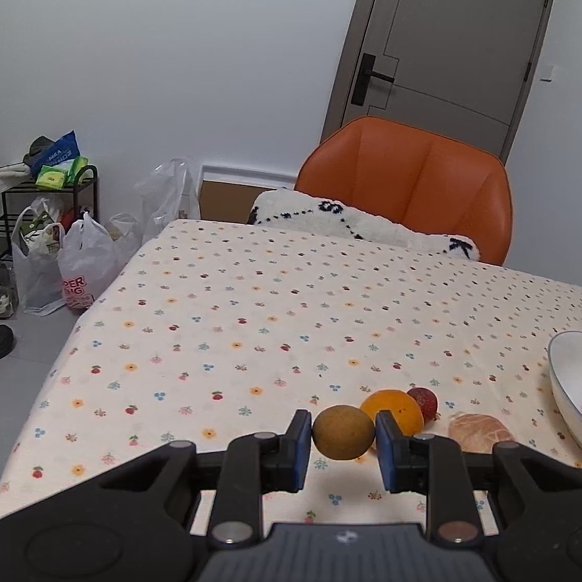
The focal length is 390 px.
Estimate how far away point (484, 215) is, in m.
0.76
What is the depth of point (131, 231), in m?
1.39
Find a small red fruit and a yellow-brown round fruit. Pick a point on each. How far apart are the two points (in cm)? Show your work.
Small red fruit: pixel (425, 398), depth ≈ 24.9 cm
Yellow-brown round fruit: pixel (342, 429), depth ≈ 14.6 cm
Gap across the image ≈ 5.5 cm
Depth gap = 24.9 − 14.6 = 10.3 cm
Distance = √(gap across the image² + depth gap²) = √(5.5² + 10.3²) = 11.7 cm
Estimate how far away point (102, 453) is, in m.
0.18
